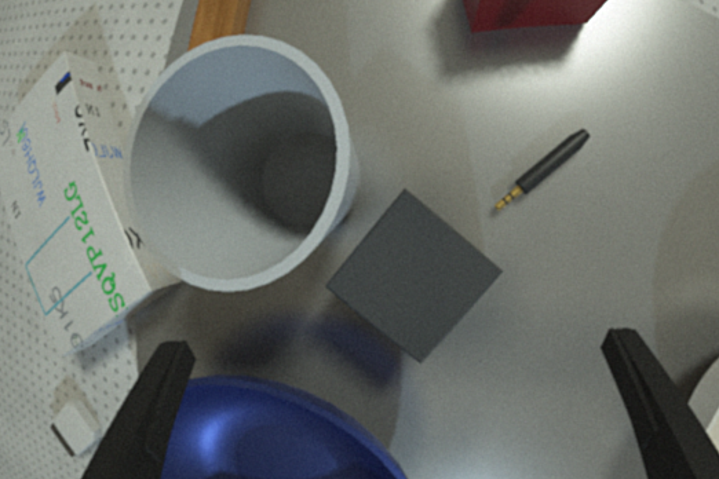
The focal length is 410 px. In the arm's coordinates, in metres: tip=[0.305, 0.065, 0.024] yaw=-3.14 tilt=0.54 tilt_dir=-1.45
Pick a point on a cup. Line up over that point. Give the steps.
Cup: at (238, 163)
Where the gripper would land: (405, 311)
Offset right in the picture ≈ -0.066 m
Offset up in the picture ≈ 0.055 m
Picture right, in the arm's axes = (cos(yaw), sin(yaw)) = (cos(-3.14), sin(-3.14)) = (-1.000, -0.002)
Picture up, in the arm's axes = (-sin(yaw), cos(yaw)) = (0.002, -1.000)
Move = offset right * picture right + offset up * picture up = -0.066 * (-1.000, -0.002) + 0.055 * (0.002, -1.000) = (0.066, -0.055) m
Target = tip + move = (0.305, 0.065) + (0.066, -0.055) = (0.371, 0.010) m
Distance to move = sqrt(0.066^2 + (-0.055)^2) = 0.086 m
Lined up before moving (within 0.02 m)? 0.086 >= 0.02, so no
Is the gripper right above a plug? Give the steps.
Plug: at (546, 167)
Where the gripper would land: (405, 311)
Offset right in the picture ≈ 0.058 m
Offset up in the picture ≈ 0.051 m
Picture right, in the arm's axes = (cos(yaw), sin(yaw)) = (cos(-3.14), sin(-3.14)) = (-1.000, -0.002)
Picture up, in the arm's axes = (-sin(yaw), cos(yaw)) = (0.002, -1.000)
Move = offset right * picture right + offset up * picture up = 0.058 * (-1.000, -0.002) + 0.051 * (0.002, -1.000) = (-0.058, -0.051) m
Target = tip + move = (0.305, 0.065) + (-0.058, -0.051) = (0.247, 0.014) m
Distance to move = sqrt((-0.058)^2 + (-0.051)^2) = 0.077 m
Lined up (within 0.02 m)? 0.077 >= 0.02, so no
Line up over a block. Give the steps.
Block: at (413, 277)
Where the gripper would land: (405, 311)
Offset right in the picture ≈ 0.003 m
Offset up in the picture ≈ 0.012 m
Picture right, in the arm's axes = (cos(yaw), sin(yaw)) = (cos(-3.14), sin(-3.14)) = (-1.000, -0.002)
Picture up, in the arm's axes = (-sin(yaw), cos(yaw)) = (0.002, -1.000)
Move = offset right * picture right + offset up * picture up = 0.003 * (-1.000, -0.002) + 0.012 * (0.002, -1.000) = (-0.003, -0.012) m
Target = tip + move = (0.305, 0.065) + (-0.003, -0.012) = (0.302, 0.053) m
Distance to move = sqrt((-0.003)^2 + (-0.012)^2) = 0.012 m
Lined up before moving (within 0.02 m)? 0.012 < 0.02, so yes
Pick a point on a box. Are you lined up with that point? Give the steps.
Box: at (73, 207)
Where the gripper would land: (405, 311)
Offset right in the picture ≈ -0.162 m
Offset up in the picture ≈ 0.044 m
Picture right, in the arm's axes = (cos(yaw), sin(yaw)) = (cos(-3.14), sin(-3.14)) = (-1.000, -0.002)
Picture up, in the arm's axes = (-sin(yaw), cos(yaw)) = (0.002, -1.000)
Move = offset right * picture right + offset up * picture up = -0.162 * (-1.000, -0.002) + 0.044 * (0.002, -1.000) = (0.162, -0.044) m
Target = tip + move = (0.305, 0.065) + (0.162, -0.044) = (0.467, 0.021) m
Distance to move = sqrt(0.162^2 + (-0.044)^2) = 0.168 m
Lined up (within 0.02 m)? 0.168 >= 0.02, so no
